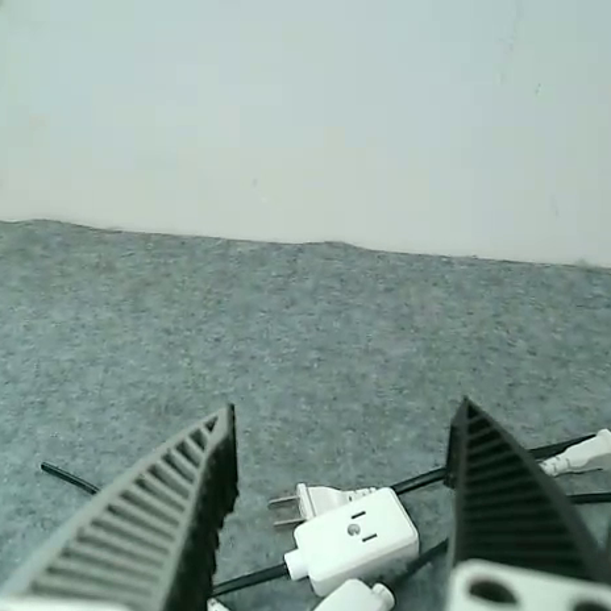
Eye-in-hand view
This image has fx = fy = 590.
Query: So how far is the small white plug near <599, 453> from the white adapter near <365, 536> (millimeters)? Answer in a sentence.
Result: The distance of the small white plug near <599, 453> from the white adapter near <365, 536> is about 125 mm.
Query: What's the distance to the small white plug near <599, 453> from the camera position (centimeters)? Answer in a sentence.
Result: Seen from the camera, the small white plug near <599, 453> lies at a depth of 28.8 cm.
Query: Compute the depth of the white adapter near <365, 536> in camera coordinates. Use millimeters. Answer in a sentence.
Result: In this image, the depth of the white adapter near <365, 536> is roughly 254 mm.
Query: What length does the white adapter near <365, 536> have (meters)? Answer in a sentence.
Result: The overall length of the white adapter near <365, 536> works out to 0.056 m.
